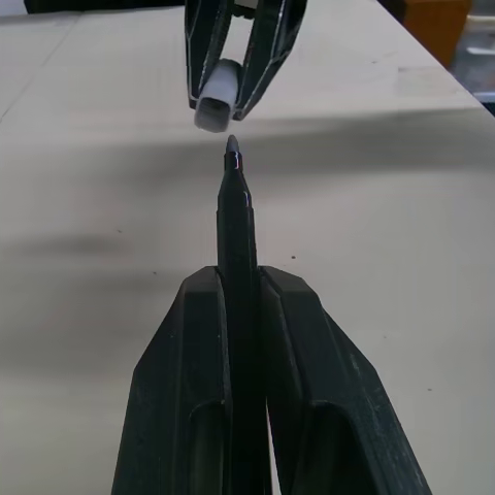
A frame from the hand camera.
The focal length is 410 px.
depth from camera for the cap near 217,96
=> 10.9 centimeters
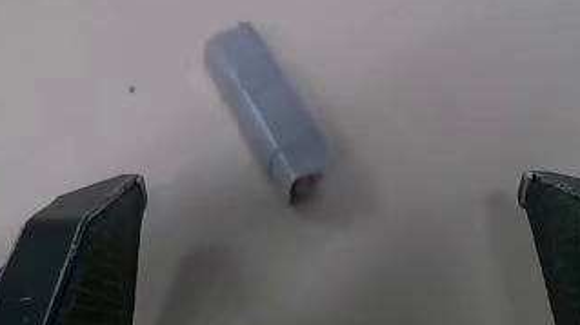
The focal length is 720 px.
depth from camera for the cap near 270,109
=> 12.3 centimeters
